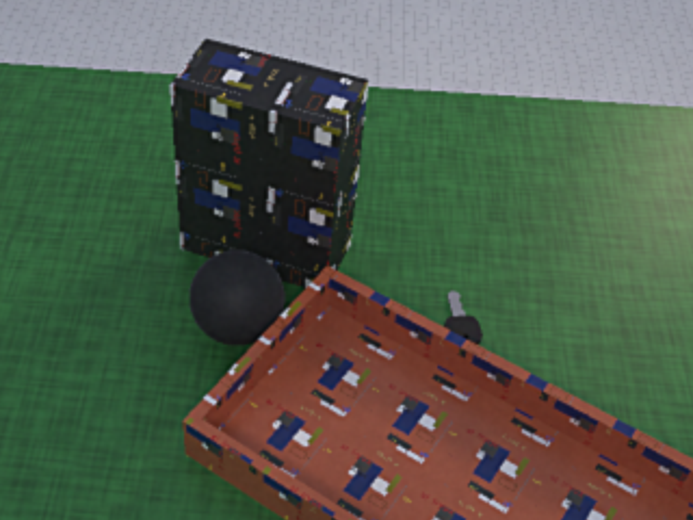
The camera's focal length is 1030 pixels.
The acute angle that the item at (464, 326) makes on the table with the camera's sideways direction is 82 degrees.
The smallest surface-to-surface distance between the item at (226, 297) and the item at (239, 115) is 18 millimeters.
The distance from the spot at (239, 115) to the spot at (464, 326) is 191 millimeters.
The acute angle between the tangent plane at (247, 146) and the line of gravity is 0 degrees.
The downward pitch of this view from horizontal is 47 degrees.
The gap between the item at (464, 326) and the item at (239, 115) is 71 millimeters.
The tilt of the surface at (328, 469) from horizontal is 0 degrees.
